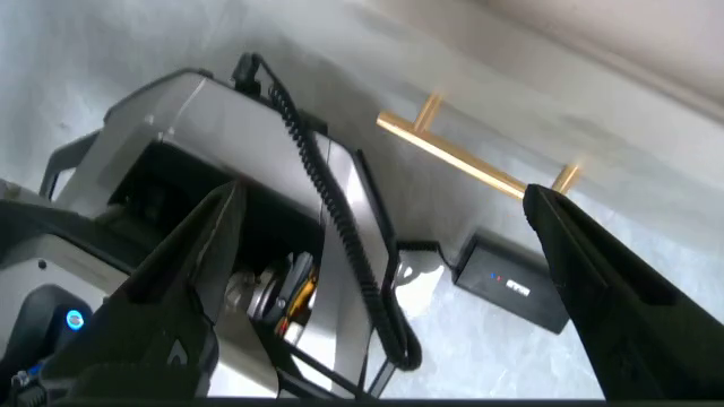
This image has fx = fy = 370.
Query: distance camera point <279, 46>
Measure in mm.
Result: Roughly 719mm.
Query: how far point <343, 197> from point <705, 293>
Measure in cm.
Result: I get 67.8cm.
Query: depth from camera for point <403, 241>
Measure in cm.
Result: Roughly 71.6cm from the viewpoint.
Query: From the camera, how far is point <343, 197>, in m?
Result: 0.455m, roughly.
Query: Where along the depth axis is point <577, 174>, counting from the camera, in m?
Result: Roughly 0.640m from the viewpoint.
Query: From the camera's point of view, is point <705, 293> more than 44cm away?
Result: Yes.
